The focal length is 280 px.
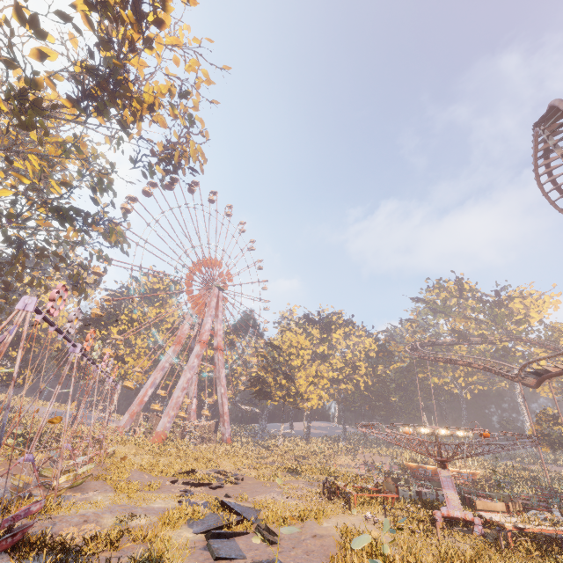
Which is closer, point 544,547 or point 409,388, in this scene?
point 544,547

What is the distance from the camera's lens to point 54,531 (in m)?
9.43

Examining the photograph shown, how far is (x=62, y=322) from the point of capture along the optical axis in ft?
236

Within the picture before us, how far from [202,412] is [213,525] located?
43.1 m

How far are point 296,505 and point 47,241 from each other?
1024 inches

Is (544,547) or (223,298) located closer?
(544,547)

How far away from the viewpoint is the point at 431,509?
14859 millimetres

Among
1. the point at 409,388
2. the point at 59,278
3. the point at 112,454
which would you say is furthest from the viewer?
the point at 409,388

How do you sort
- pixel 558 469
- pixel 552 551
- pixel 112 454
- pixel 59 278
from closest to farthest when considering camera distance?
pixel 552 551 → pixel 112 454 → pixel 59 278 → pixel 558 469

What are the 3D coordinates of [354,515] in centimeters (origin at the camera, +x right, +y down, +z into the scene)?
(336, 1072, 1288)

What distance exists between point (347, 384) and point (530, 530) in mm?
53287

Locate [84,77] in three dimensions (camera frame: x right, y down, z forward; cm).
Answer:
(-1130, -1165, 1611)

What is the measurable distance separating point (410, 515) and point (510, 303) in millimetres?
64751

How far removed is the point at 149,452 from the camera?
90.9 feet

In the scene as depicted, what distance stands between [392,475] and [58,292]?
33331 mm

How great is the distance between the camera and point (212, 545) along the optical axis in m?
8.80

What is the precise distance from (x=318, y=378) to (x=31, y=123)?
153 ft

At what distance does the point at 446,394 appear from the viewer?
79.5m

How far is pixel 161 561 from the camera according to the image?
25.3 feet

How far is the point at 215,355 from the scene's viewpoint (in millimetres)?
50375

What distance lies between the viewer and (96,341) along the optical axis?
46.2 metres

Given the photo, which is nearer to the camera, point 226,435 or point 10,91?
point 10,91

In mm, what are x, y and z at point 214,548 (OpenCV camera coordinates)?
(-2064, 8188, 8633)
